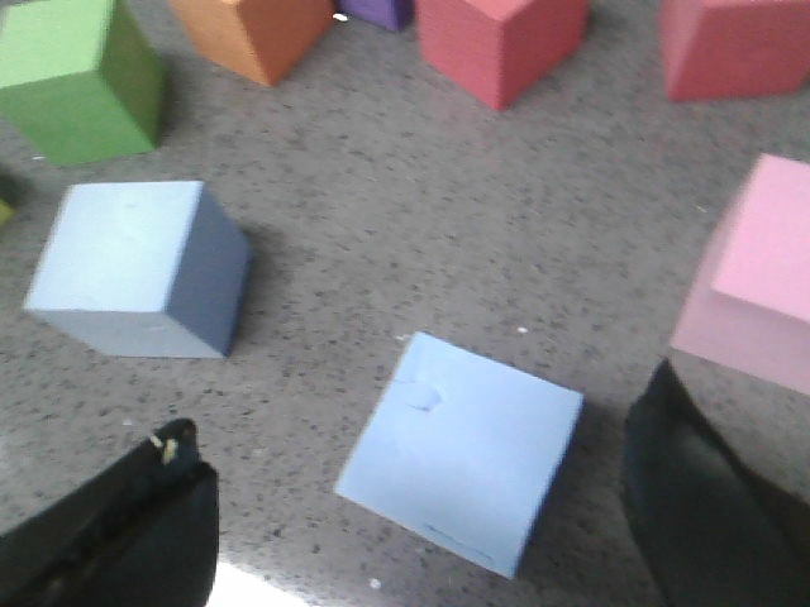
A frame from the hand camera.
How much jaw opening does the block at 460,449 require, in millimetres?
59 mm.
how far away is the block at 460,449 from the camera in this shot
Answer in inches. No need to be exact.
8 in.
